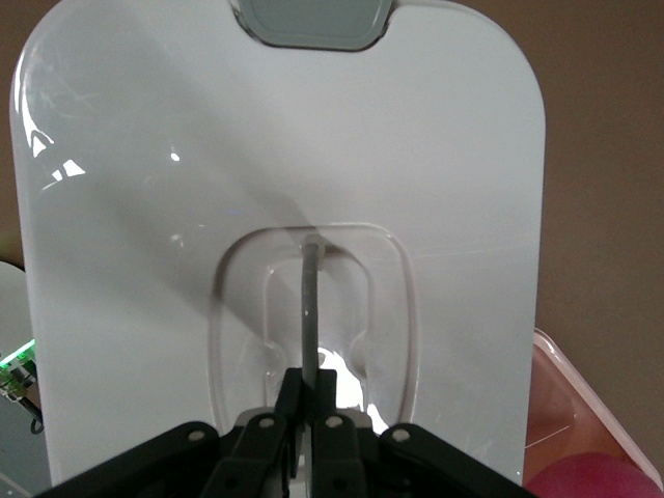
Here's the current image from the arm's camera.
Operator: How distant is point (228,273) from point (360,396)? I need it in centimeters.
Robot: around 8.9 cm
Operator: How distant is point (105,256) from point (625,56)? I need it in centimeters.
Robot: around 52.6 cm
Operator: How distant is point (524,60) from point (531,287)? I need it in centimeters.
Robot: around 10.7 cm
